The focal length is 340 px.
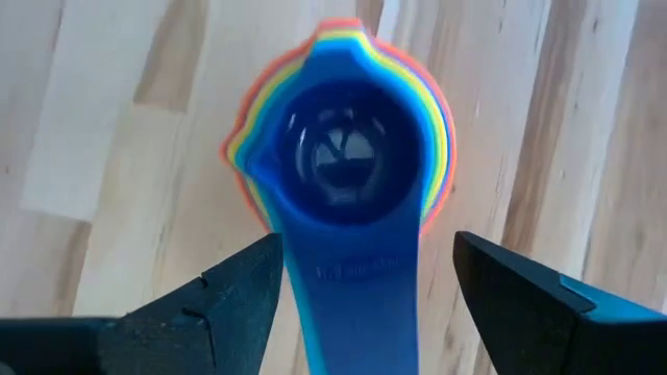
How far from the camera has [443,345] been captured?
0.585 ft

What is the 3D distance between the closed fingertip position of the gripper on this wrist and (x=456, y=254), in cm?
2.7

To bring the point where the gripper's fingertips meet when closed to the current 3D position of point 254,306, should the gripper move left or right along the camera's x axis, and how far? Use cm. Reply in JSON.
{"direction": "left", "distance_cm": 3.0}

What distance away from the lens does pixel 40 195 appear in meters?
0.187

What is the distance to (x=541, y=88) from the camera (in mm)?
180

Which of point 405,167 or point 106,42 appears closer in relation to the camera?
point 405,167

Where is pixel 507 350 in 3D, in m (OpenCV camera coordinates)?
(0.039, 0.038, 0.079)

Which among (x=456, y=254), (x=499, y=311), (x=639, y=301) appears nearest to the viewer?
(x=499, y=311)

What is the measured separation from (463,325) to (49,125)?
0.253 m

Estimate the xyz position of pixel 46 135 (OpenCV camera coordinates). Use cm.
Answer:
(-16.5, -3.0, 18.8)

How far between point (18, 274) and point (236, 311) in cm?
19.8

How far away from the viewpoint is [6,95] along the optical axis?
0.622 ft

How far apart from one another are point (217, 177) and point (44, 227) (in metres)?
0.102

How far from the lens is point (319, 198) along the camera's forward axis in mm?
120

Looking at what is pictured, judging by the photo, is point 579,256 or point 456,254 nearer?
point 456,254

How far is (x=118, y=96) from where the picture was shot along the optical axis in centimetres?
18.7

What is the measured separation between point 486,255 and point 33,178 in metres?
0.233

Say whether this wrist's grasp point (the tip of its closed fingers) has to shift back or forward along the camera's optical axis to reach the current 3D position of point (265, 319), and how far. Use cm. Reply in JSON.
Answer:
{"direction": "back", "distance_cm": 2.2}

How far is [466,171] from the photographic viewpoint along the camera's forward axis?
0.180 metres

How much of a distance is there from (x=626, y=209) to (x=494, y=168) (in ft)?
0.238

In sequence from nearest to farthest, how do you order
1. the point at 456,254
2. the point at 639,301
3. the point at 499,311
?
the point at 499,311
the point at 456,254
the point at 639,301

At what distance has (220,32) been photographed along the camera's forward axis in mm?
186

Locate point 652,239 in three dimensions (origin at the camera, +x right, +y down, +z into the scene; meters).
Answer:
(0.164, 0.026, 0.176)

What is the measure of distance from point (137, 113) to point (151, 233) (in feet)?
0.222

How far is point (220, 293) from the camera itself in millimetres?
65

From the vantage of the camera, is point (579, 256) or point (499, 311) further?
point (579, 256)

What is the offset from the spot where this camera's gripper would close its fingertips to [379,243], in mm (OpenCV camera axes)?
(3, -1, 2)
